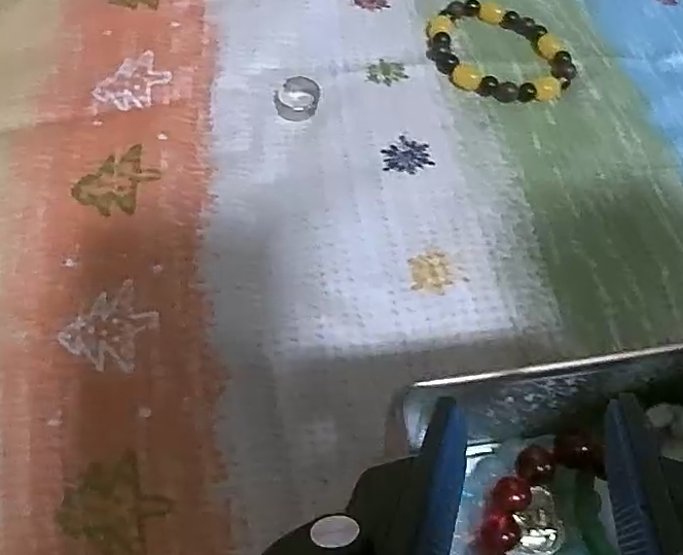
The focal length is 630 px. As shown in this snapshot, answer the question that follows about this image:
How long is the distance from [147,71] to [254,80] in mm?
59

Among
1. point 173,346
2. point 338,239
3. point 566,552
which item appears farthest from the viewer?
point 338,239

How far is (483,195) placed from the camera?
10.41 inches

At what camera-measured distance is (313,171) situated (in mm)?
271

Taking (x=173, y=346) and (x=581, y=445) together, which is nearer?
(x=581, y=445)

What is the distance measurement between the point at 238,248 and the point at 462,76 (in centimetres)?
14.0

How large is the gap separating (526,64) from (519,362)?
0.168 metres

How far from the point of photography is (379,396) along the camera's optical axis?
220mm

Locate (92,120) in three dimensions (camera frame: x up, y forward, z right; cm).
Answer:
(7.3, 28.9, -12.7)

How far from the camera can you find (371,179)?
26.9cm

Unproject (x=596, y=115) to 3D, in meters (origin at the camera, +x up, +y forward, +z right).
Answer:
(0.082, 0.289, 0.124)

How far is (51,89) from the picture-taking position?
0.302 metres

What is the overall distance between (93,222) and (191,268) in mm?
54

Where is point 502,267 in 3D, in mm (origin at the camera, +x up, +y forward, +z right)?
(4, 247, 64)

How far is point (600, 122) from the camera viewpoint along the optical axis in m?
0.287

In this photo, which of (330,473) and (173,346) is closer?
(330,473)

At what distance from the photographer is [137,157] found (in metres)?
0.276

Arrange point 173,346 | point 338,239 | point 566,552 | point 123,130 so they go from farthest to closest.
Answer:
point 123,130, point 338,239, point 173,346, point 566,552

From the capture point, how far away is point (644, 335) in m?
0.232

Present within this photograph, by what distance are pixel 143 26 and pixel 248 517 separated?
0.258 meters

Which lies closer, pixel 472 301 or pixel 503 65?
pixel 472 301

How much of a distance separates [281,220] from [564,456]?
0.142 m

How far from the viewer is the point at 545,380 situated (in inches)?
6.46
